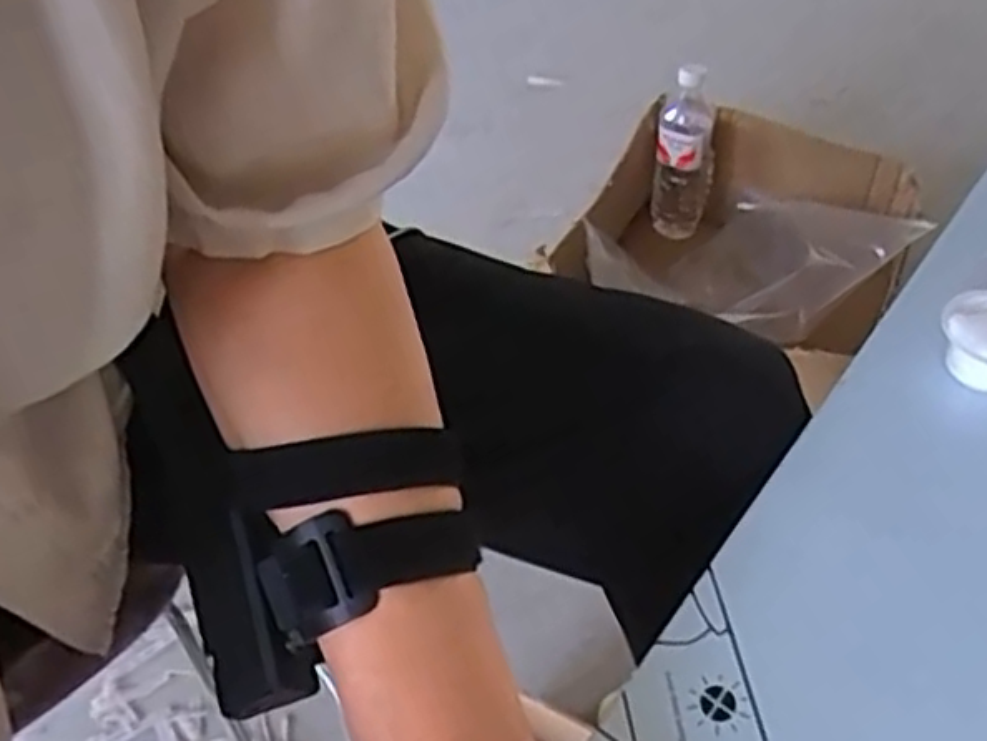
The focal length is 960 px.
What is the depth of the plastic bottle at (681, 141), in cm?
123.6
